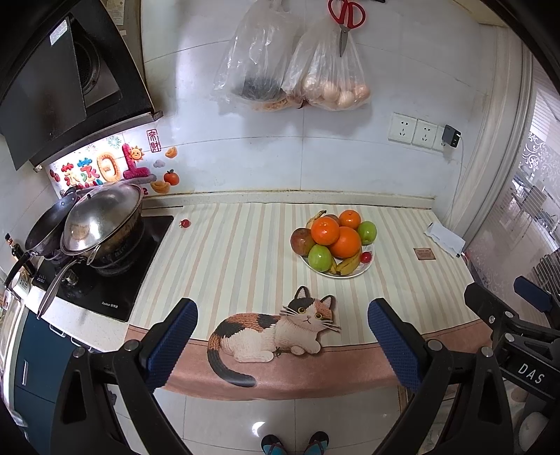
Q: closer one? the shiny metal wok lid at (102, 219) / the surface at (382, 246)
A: shiny metal wok lid at (102, 219)
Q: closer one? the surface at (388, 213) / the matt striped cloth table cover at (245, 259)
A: matt striped cloth table cover at (245, 259)
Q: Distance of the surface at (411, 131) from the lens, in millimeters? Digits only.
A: 519
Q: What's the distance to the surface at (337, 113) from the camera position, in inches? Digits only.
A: 20.2
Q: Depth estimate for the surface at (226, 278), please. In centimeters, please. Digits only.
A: 51.2
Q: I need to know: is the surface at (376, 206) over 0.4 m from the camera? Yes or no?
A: yes
